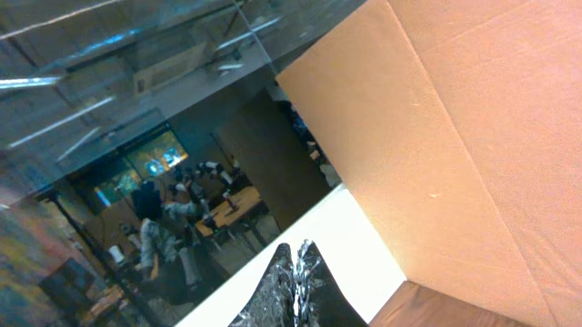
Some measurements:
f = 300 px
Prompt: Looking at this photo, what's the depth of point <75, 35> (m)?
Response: 2.01 m.

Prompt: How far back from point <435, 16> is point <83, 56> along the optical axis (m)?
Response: 1.72 m.

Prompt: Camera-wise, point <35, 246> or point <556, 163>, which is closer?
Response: Point <556, 163>.

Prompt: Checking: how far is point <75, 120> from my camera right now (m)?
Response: 2.46 m.

